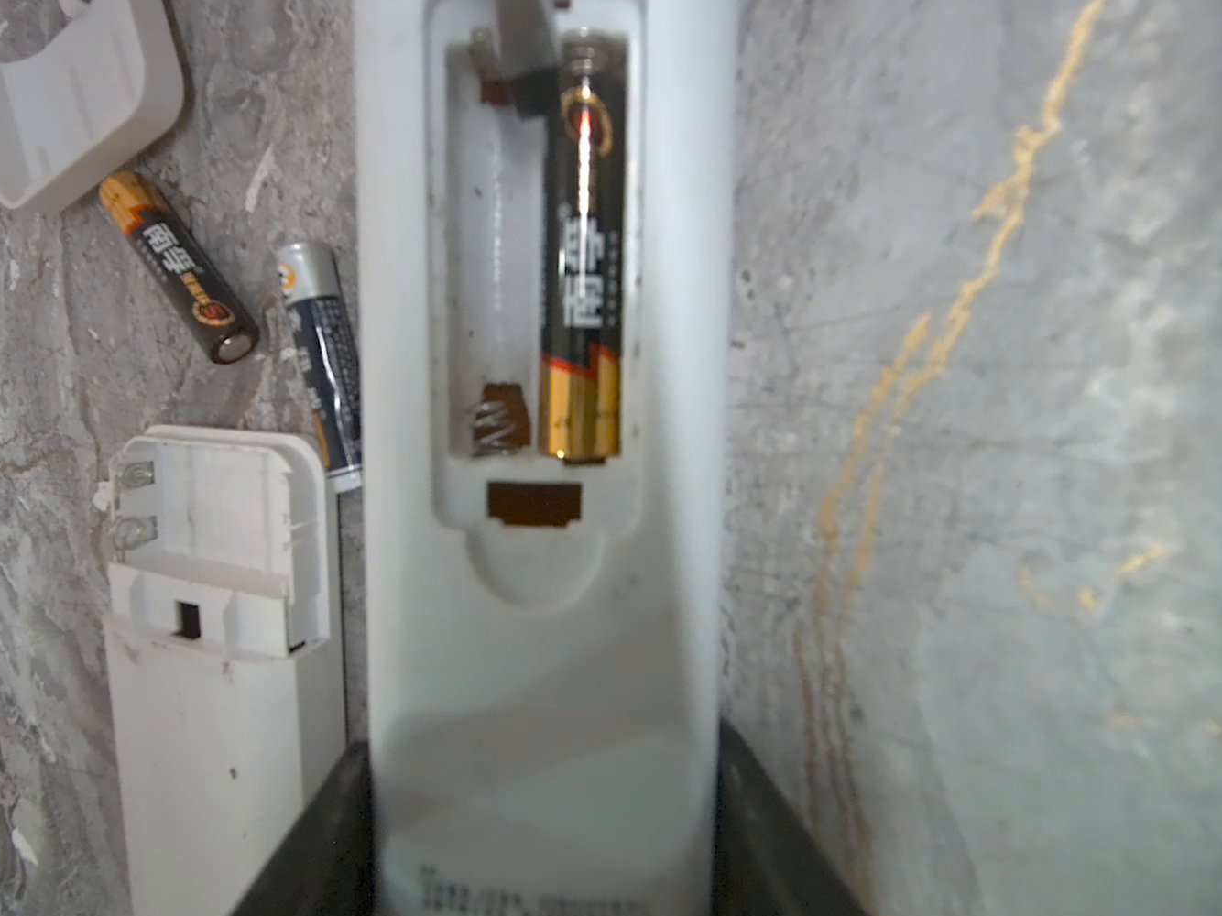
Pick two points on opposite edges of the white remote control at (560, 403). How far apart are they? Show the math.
Actual size ≈ 4.5 cm
Edge pixels: (363, 403), (725, 403)
Size in the image = 725 − 363 = 362 px
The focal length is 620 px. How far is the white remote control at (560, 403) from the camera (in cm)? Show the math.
Distance = focal length × actual size / size in the image = 620 × 4.5 / 362 = 7.7 cm
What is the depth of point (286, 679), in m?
0.111
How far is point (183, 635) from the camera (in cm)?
12.1
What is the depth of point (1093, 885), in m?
0.079
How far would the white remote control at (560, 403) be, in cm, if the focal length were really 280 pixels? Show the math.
Distance = focal length × actual size / size in the image = 280 × 4.5 / 362 = 3.5 cm
